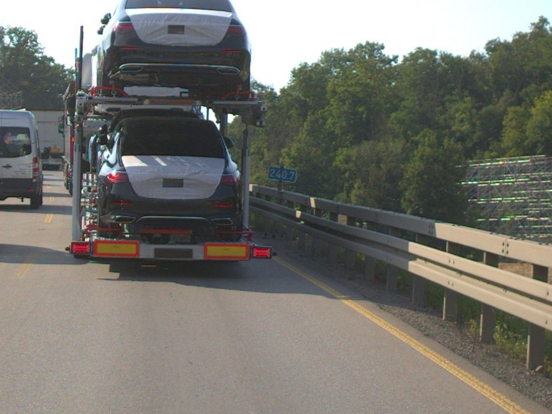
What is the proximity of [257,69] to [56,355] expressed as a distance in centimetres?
922

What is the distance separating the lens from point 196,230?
24.3 metres

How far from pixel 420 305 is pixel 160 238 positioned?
458cm

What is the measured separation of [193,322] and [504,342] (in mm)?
2801

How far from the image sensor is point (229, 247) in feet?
74.7

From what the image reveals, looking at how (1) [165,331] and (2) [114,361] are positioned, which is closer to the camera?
(2) [114,361]

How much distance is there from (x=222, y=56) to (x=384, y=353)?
28.3 ft

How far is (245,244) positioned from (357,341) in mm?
7407

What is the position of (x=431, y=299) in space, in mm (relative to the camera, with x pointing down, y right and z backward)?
(1015, 1726, -20585)

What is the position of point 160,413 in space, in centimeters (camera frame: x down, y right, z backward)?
(122, -68, -1093)

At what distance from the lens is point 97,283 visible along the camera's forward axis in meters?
22.0

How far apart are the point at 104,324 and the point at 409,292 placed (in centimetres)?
642

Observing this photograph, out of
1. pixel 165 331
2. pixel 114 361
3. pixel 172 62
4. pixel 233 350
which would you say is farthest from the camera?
pixel 172 62

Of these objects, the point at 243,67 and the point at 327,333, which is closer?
the point at 327,333

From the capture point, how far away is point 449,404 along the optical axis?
1152cm

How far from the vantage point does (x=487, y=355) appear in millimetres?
14959

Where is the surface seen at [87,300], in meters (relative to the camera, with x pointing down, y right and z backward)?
(0.96, -1.94, -19.00)

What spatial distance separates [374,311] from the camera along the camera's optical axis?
18.5 metres

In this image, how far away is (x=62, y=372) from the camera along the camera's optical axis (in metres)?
12.8

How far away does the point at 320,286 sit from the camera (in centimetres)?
2170

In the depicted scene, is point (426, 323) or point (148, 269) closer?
point (426, 323)

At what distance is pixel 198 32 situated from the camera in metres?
22.4

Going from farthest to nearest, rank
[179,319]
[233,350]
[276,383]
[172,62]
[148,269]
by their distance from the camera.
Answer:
1. [148,269]
2. [172,62]
3. [179,319]
4. [233,350]
5. [276,383]
